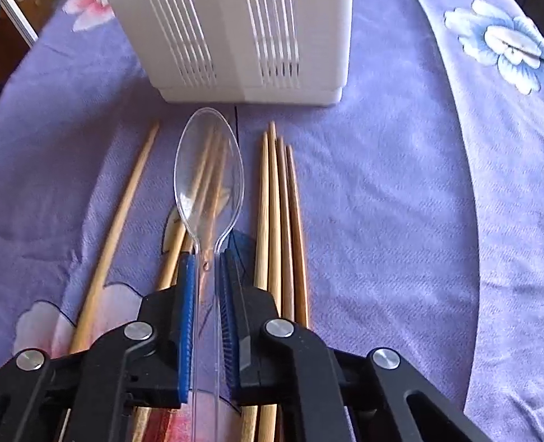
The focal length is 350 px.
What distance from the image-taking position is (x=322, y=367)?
7.2cm

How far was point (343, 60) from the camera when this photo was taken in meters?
0.180

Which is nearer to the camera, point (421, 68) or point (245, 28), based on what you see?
point (245, 28)

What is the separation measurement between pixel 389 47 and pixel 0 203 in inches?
13.25

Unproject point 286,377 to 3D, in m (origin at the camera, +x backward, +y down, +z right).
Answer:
(-0.074, 0.036, 0.005)

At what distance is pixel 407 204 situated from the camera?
18.8cm

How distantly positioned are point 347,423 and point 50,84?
0.349m

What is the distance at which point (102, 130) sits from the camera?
0.751ft

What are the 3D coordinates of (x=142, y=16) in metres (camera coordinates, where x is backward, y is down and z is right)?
(-0.158, -0.114, -0.068)

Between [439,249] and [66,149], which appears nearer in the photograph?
[439,249]

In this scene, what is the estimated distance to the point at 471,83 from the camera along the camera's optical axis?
0.221 meters

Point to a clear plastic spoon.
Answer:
(207, 192)

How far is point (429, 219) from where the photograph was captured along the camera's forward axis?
0.601ft

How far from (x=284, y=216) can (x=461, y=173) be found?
4.55 inches

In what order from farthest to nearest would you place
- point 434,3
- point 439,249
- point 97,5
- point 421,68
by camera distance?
point 97,5
point 434,3
point 421,68
point 439,249

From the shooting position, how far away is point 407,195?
0.190 metres

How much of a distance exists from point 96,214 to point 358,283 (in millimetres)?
162

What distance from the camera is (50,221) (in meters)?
0.200
